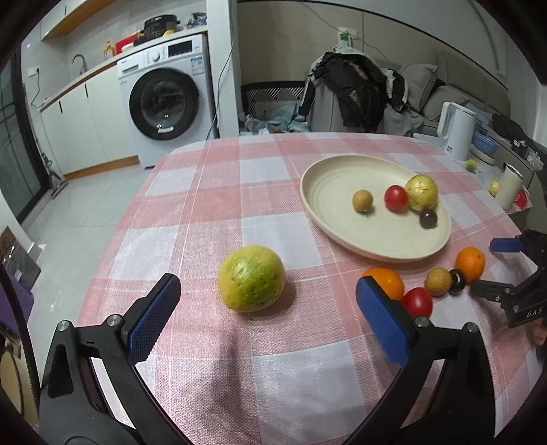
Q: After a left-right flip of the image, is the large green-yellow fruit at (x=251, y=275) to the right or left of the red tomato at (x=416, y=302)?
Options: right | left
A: right
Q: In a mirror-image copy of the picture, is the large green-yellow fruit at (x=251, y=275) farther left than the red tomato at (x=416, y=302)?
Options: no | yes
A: no
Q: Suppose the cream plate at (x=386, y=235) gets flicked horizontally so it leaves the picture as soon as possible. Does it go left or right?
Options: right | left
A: right
